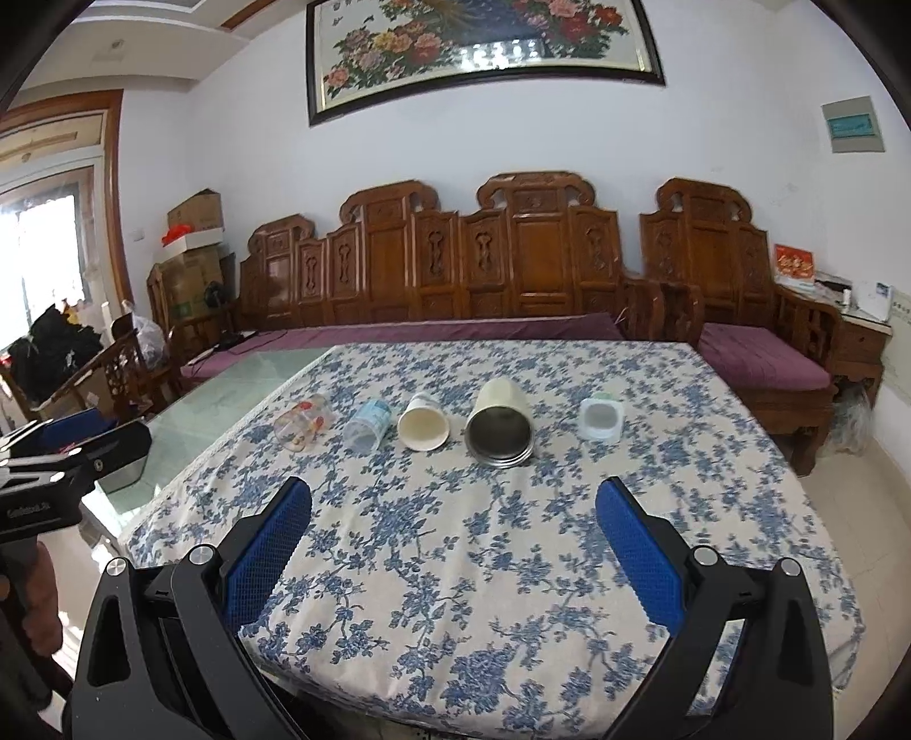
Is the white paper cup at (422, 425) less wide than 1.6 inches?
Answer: No
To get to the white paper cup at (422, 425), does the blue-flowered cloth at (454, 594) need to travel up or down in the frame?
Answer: up
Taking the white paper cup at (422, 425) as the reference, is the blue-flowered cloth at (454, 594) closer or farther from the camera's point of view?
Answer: closer
